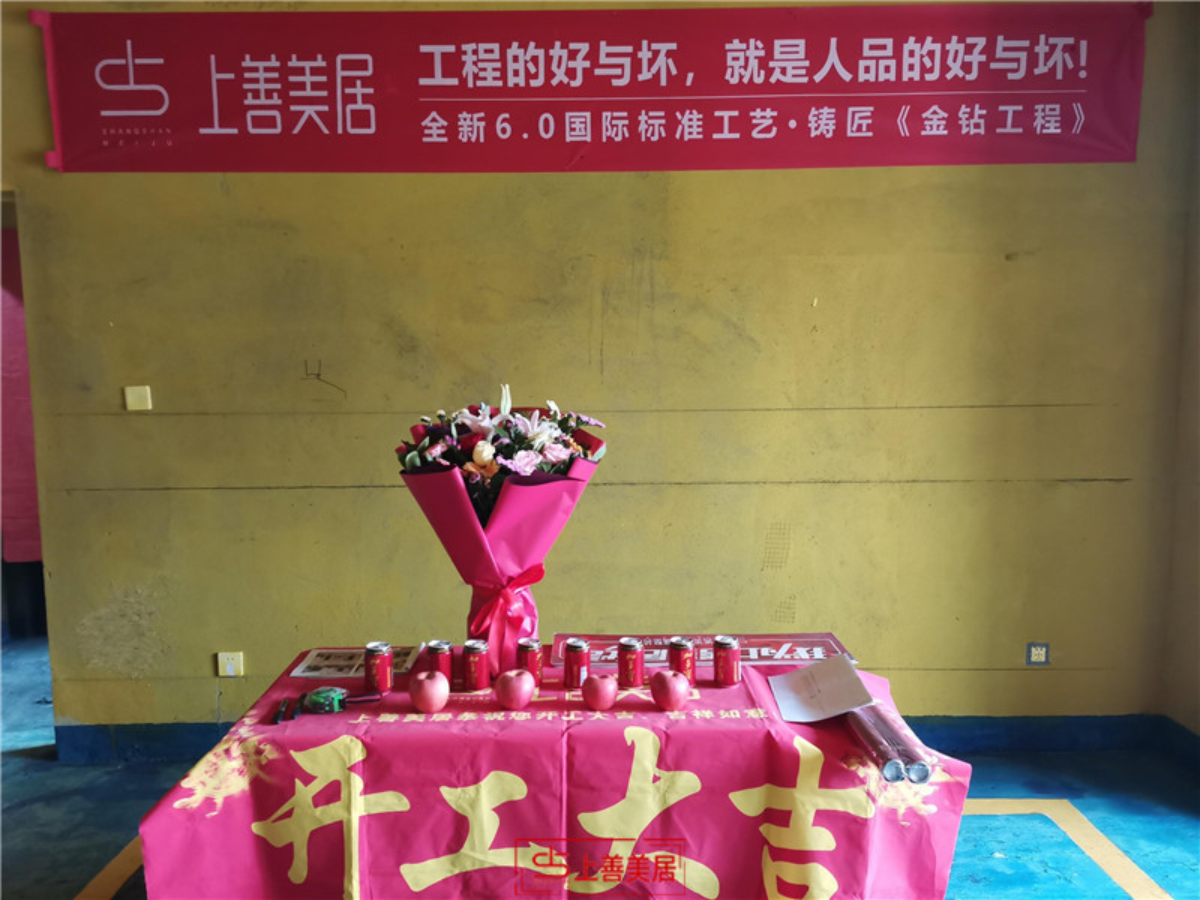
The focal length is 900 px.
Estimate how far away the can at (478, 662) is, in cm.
227.1
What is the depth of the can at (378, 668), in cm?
225.9
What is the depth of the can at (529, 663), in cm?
228.3
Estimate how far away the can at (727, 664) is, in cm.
228.4
